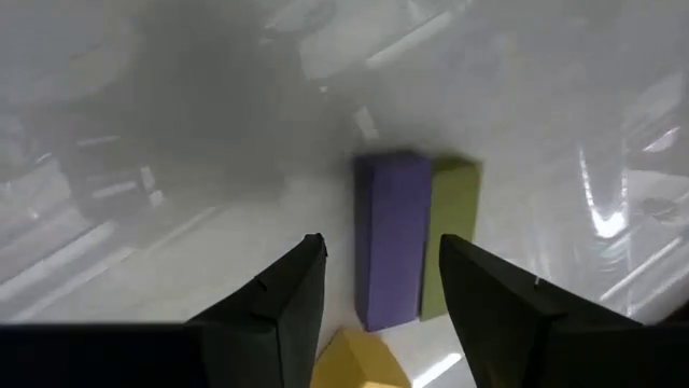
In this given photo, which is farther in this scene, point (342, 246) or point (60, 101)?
point (342, 246)

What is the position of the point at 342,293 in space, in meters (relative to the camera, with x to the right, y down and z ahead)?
(0.001, 0.044, 0.156)

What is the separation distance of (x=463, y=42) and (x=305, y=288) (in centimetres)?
11.0

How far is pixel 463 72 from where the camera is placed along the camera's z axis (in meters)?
0.137

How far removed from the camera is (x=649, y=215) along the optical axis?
0.229 meters

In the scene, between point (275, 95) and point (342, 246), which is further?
point (342, 246)

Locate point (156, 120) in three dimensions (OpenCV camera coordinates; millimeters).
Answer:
(-55, -22, 104)

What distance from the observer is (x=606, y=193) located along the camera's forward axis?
0.202 metres

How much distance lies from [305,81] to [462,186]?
0.073 metres

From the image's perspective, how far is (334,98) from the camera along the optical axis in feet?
0.401

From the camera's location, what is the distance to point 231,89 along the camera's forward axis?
109 mm

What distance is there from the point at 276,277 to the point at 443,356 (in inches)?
6.40

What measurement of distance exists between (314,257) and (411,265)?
0.217 ft

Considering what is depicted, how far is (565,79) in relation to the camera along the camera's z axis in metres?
0.158

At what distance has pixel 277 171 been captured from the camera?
12.4 centimetres

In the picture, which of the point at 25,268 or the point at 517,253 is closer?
the point at 25,268

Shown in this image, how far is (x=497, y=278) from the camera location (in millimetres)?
74
